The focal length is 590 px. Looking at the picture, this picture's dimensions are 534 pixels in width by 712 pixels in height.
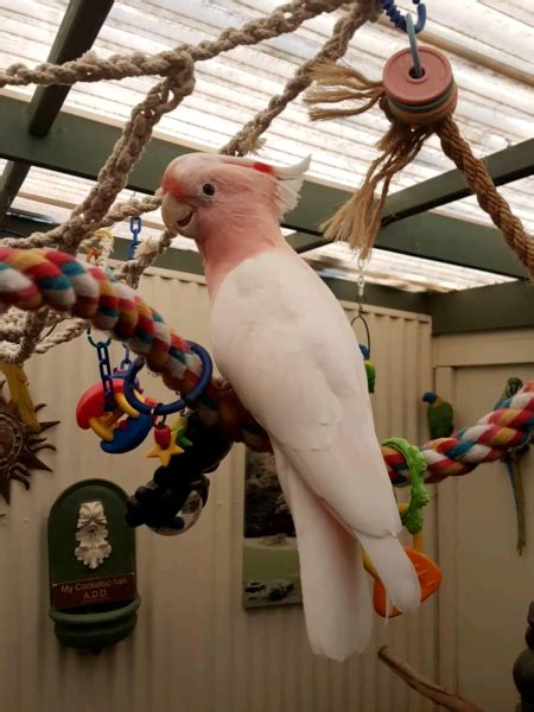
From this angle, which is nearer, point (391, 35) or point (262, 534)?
point (391, 35)

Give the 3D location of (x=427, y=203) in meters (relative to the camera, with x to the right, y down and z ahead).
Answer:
(0.37, -0.35, 1.36)

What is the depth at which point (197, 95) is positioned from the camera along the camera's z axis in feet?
3.96

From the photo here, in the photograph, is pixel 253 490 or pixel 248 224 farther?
pixel 253 490

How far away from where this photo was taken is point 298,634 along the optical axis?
2098 millimetres

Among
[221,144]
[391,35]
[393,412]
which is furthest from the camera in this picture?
[393,412]

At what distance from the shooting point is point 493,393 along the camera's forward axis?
2.21 meters

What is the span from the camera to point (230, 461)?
6.52 ft

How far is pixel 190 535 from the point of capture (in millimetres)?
1912

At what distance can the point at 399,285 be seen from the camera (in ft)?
7.76

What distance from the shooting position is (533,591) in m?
2.03

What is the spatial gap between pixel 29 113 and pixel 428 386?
178cm

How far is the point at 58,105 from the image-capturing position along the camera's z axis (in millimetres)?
1068

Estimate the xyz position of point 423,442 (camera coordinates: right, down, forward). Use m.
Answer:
(0.62, 0.34, 2.35)

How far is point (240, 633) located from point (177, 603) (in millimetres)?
264

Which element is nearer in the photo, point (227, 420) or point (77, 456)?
point (227, 420)

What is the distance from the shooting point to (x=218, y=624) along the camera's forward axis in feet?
6.45

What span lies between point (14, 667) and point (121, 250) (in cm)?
125

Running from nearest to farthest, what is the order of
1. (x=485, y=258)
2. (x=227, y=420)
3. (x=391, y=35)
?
(x=227, y=420), (x=391, y=35), (x=485, y=258)

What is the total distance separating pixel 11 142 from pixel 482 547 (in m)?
2.04

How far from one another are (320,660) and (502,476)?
93cm

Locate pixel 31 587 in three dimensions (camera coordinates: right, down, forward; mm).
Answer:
(-678, 668, 1709)

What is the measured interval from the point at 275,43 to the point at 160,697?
6.08 ft
